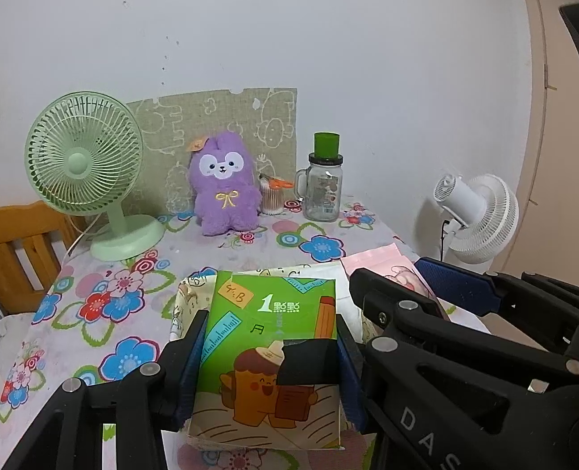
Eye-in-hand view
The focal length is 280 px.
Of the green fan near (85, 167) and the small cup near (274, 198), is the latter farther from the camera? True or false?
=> True.
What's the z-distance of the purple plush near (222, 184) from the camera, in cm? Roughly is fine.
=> 53
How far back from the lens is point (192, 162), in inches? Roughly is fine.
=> 22
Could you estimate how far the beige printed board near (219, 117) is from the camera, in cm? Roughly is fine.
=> 58
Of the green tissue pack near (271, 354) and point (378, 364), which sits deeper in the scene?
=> green tissue pack near (271, 354)
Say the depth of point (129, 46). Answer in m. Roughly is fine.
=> 0.42
